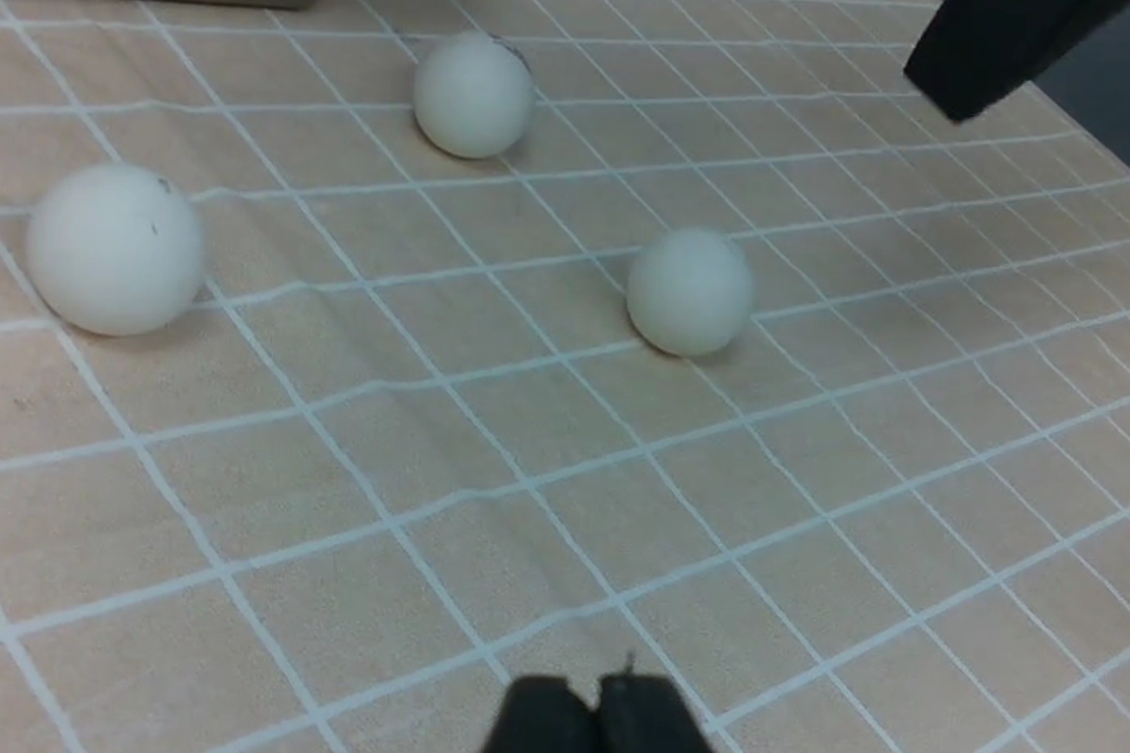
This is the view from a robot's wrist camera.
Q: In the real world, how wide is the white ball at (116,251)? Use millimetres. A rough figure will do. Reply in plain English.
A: Close to 38 millimeters.
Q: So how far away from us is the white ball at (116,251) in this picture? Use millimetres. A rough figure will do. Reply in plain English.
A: It's about 325 millimeters away.
